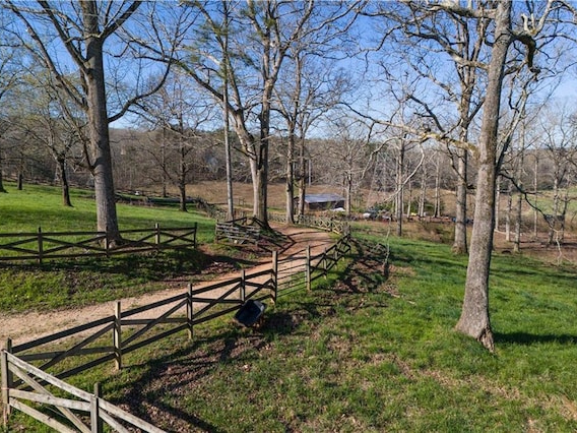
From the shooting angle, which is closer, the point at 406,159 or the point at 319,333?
the point at 319,333

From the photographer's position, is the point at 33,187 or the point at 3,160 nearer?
the point at 3,160

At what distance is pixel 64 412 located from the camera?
531 cm

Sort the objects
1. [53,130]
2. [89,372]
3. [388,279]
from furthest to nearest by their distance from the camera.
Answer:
1. [53,130]
2. [388,279]
3. [89,372]

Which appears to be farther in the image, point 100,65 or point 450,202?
point 450,202

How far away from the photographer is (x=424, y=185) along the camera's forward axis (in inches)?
1753

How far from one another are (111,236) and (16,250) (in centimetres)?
292

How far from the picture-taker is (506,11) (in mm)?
7859

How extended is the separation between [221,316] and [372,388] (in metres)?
4.61

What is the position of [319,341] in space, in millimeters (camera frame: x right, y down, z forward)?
(745, 2981, 8693)

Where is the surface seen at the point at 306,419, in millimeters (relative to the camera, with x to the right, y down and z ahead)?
(310, 3503, 6277)

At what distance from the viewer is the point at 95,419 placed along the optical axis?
4908mm

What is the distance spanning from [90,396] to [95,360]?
8.03 feet

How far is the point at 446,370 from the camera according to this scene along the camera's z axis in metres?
7.72

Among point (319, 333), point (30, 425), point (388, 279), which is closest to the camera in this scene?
point (30, 425)

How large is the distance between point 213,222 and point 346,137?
547 inches

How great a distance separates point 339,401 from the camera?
668 centimetres

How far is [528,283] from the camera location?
15447 mm

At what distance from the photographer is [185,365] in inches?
297

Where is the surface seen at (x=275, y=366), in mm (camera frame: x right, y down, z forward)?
(-264, 3152, 7649)

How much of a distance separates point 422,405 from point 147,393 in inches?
198

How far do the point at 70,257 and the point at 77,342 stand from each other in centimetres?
525

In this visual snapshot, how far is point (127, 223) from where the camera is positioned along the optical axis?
21167mm
